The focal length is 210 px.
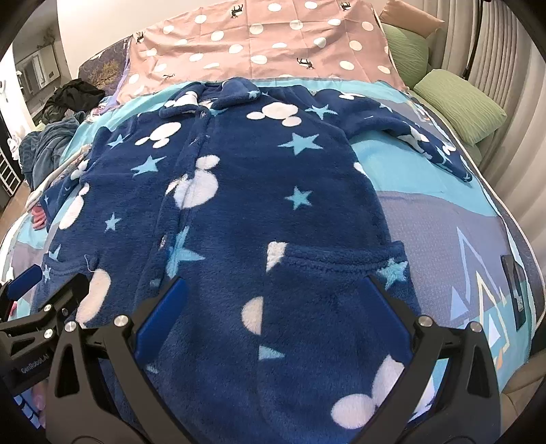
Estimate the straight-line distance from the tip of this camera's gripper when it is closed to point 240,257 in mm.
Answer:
35

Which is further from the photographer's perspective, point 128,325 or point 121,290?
point 121,290

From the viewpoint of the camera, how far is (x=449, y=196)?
0.238 meters

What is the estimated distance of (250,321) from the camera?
0.122 meters

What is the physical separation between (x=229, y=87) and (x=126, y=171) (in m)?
0.258

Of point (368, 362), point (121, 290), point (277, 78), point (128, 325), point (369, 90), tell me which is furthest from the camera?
point (277, 78)

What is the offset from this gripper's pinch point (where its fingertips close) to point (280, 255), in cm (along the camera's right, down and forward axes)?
(0.4, -0.9, 2.2)

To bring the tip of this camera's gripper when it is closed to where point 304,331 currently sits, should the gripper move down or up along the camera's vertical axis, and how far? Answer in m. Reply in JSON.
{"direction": "down", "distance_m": 0.035}

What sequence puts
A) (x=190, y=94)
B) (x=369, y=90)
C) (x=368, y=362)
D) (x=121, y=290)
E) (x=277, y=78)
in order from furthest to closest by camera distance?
(x=277, y=78), (x=369, y=90), (x=190, y=94), (x=121, y=290), (x=368, y=362)

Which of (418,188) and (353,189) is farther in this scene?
(418,188)

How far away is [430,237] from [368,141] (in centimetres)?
16.2

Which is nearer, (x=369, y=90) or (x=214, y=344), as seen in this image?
(x=214, y=344)

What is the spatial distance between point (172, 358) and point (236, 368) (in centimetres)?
4.4

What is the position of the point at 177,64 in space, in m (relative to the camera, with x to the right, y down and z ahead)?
(-0.456, -0.730, 0.727)

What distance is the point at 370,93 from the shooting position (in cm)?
52.7

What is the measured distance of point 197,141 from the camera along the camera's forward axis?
9.80 inches

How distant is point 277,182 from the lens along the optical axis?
8.07 inches

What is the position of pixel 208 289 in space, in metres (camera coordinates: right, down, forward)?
(-0.045, 0.050, 0.136)

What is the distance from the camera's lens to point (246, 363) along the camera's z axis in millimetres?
107

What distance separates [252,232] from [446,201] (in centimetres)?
27.3

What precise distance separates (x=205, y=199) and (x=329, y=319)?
0.483ft

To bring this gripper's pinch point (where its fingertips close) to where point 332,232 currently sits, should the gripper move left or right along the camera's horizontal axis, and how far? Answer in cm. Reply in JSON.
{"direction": "right", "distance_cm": 4.7}

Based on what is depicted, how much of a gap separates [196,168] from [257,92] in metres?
0.214

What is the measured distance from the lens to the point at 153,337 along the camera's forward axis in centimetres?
6.8

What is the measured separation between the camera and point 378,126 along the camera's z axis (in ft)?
0.906

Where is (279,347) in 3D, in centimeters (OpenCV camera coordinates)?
(0.4, 8.0, 11.2)

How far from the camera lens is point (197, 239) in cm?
16.1
